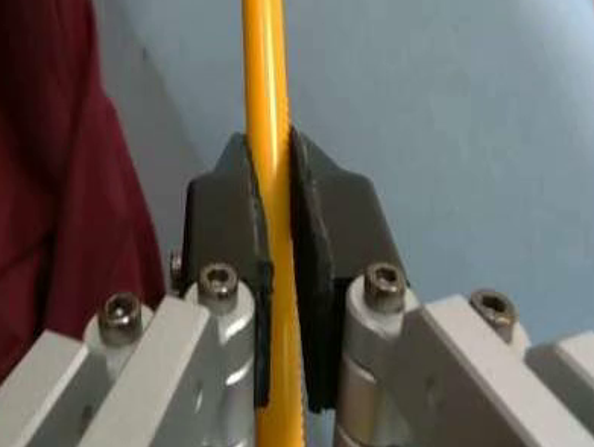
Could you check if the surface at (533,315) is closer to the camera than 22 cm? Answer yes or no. No
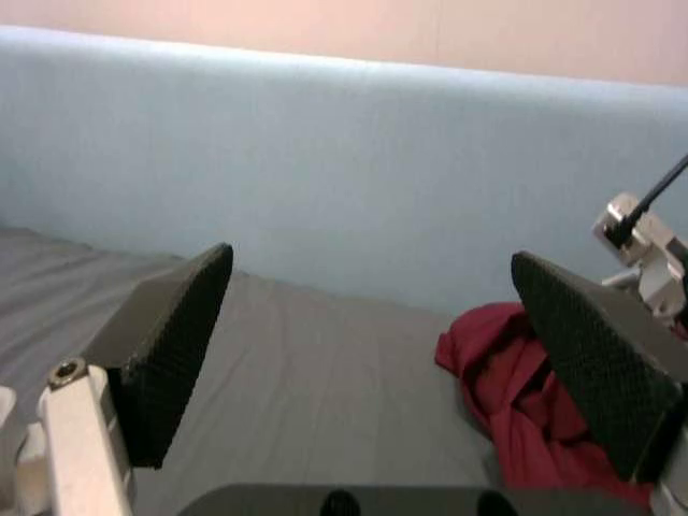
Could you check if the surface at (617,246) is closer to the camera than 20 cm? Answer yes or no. No
